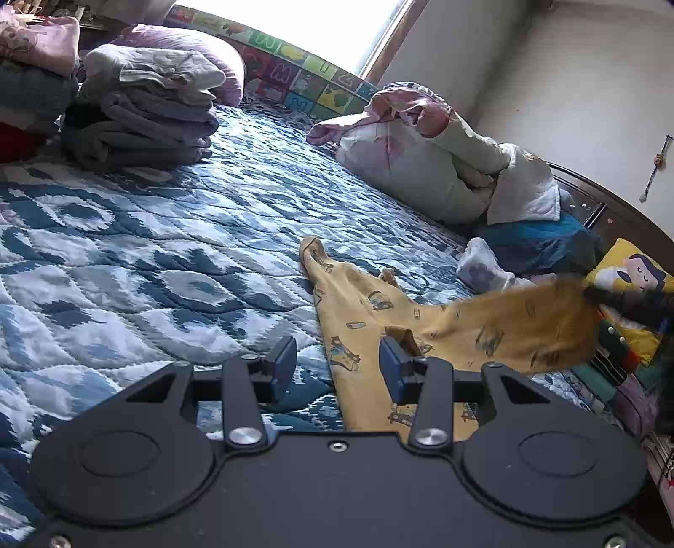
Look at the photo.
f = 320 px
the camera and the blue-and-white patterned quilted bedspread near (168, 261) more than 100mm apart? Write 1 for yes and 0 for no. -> 1
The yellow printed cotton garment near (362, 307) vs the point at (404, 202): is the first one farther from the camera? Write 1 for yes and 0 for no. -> 0
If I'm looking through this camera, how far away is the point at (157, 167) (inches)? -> Approximately 14in.
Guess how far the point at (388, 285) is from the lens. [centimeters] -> 38cm from the camera.
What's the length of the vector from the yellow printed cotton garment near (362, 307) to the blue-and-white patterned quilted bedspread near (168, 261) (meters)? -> Somewhere around 0.19m.
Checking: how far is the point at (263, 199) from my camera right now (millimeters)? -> About 441mm.
